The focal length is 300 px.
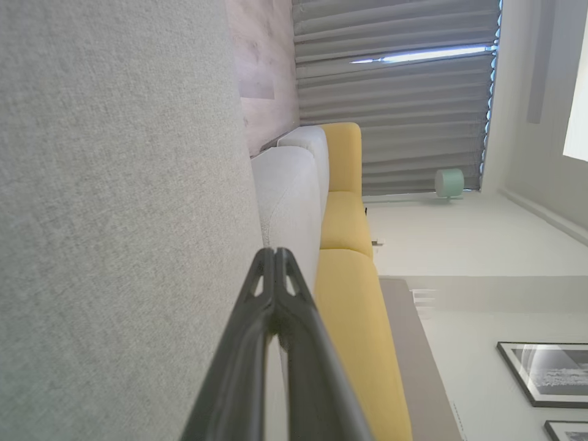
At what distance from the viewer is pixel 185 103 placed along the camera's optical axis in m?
0.223

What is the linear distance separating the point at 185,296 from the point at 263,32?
218.4 cm

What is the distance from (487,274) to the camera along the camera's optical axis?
1.941 meters

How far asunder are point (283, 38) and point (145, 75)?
2.905m

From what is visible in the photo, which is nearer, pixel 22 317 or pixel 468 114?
pixel 22 317

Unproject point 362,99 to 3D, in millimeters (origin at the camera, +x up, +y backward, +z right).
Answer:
(1328, -3388, 750)

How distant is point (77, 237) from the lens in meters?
0.125

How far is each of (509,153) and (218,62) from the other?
3.917 metres

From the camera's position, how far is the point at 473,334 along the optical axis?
182.0 centimetres

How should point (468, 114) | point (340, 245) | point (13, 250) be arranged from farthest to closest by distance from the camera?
1. point (468, 114)
2. point (340, 245)
3. point (13, 250)

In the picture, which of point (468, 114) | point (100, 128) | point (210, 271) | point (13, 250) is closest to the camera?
point (13, 250)

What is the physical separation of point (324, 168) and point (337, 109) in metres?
1.569

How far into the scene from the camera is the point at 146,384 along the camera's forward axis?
162 millimetres

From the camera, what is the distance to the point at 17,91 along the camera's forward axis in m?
0.103

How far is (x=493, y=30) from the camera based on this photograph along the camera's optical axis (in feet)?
9.924

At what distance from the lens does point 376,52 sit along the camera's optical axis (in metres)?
3.217

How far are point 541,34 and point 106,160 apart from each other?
3.933 meters

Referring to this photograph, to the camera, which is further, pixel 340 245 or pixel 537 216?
pixel 537 216

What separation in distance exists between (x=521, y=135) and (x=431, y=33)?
1.381 metres

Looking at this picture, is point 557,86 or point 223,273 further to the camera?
point 557,86

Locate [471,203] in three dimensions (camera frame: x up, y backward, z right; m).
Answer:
(0.179, -3.209, 1.828)

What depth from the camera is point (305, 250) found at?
97.8 cm

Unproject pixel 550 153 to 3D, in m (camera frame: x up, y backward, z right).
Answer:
(0.595, -2.756, 2.277)
